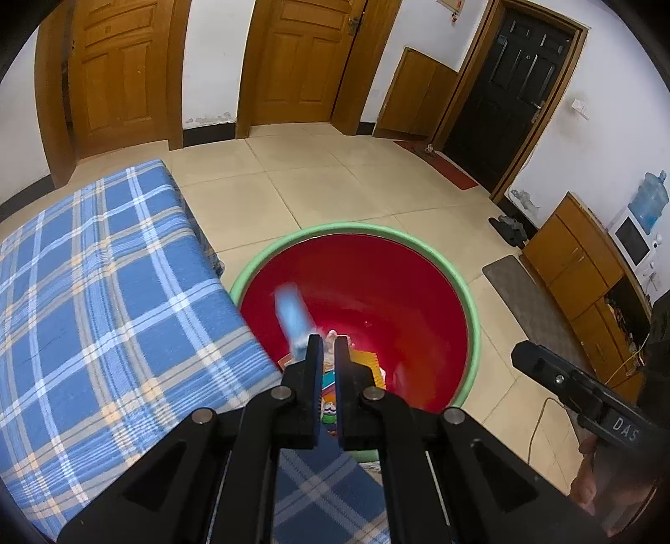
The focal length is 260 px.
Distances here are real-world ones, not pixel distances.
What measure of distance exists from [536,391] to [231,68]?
7.511 ft

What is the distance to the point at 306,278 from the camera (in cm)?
31.5

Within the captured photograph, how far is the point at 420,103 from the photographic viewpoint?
181.4cm

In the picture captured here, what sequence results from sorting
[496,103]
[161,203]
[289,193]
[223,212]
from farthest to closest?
1. [496,103]
2. [289,193]
3. [223,212]
4. [161,203]

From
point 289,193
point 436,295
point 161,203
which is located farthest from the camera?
point 289,193

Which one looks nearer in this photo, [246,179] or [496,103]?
[246,179]

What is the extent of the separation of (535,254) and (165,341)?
181.6 centimetres

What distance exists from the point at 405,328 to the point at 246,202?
964mm

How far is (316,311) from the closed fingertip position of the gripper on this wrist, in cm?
25.4

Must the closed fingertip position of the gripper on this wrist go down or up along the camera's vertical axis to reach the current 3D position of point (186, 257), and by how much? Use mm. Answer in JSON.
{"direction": "up", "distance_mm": 50}

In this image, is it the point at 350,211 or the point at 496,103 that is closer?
the point at 350,211

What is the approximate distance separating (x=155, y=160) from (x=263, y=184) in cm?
97.5

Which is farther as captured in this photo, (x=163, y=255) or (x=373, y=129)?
(x=373, y=129)

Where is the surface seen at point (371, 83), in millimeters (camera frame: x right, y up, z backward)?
(297, 1447, -1519)

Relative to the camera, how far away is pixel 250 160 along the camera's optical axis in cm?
130.1

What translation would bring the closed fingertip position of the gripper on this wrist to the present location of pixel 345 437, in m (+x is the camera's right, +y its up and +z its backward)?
(0.004, -0.011, 0.067)

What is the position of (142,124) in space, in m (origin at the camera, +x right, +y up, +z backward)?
(-1.248, 1.002, -1.120)

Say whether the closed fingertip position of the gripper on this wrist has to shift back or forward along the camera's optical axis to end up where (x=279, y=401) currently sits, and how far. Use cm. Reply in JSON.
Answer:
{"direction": "back", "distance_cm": 5.9}

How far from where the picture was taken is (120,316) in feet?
0.456

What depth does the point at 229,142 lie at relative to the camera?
1.400 m

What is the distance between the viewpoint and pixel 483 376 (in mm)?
804

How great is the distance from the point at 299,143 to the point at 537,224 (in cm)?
193.7

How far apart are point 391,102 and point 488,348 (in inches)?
75.97

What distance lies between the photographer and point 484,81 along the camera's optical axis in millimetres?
1554

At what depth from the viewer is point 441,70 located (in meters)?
1.535

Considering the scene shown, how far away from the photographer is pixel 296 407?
73mm

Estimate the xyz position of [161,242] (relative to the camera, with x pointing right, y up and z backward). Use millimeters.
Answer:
(-148, 30, -188)
